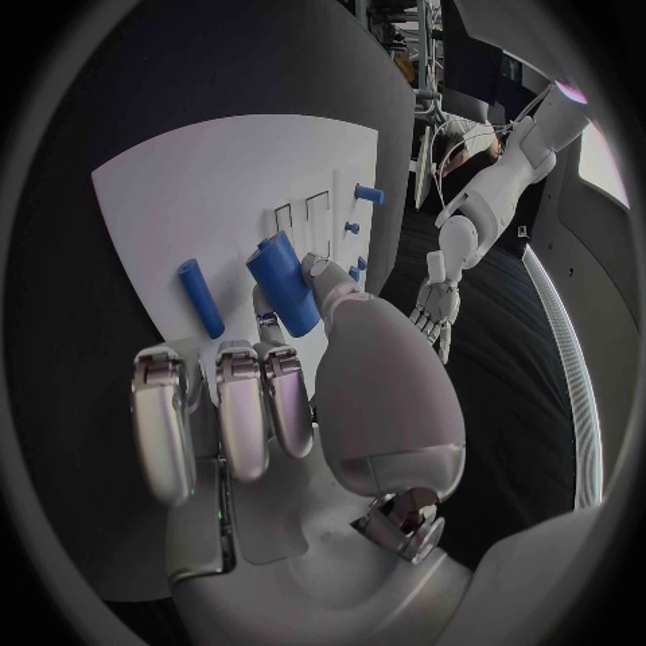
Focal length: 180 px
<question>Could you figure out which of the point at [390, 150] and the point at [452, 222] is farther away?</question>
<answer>The point at [390, 150]</answer>
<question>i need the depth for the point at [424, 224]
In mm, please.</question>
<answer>1988mm</answer>
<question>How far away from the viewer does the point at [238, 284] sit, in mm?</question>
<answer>147mm</answer>
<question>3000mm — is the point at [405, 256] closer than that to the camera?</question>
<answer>Yep</answer>
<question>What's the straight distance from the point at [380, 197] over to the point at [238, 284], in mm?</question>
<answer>213mm</answer>
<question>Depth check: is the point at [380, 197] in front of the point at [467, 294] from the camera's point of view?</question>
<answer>Yep</answer>
